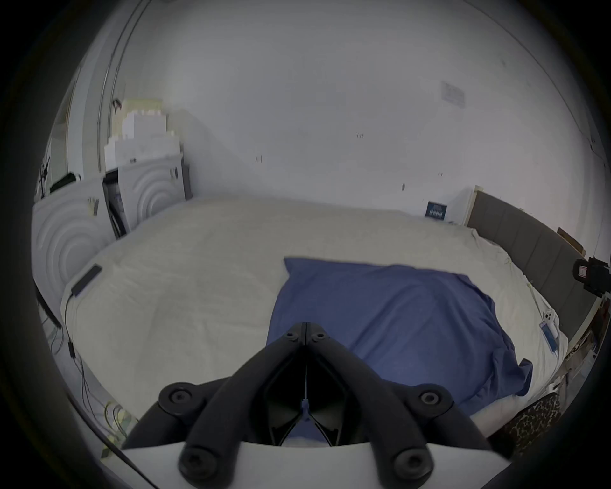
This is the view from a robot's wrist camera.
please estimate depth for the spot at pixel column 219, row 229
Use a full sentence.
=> Looking through the camera, the spot at pixel column 219, row 229 is about 26.1 inches away.
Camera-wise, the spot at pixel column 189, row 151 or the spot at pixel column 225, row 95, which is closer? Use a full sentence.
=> Between the spot at pixel column 225, row 95 and the spot at pixel column 189, row 151, the nearer to the camera turns out to be the spot at pixel column 225, row 95.
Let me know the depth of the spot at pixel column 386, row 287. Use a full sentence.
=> Measured from the camera, the spot at pixel column 386, row 287 is 16.9 inches away.
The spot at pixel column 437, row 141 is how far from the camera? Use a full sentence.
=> The depth of the spot at pixel column 437, row 141 is 34.0 inches.
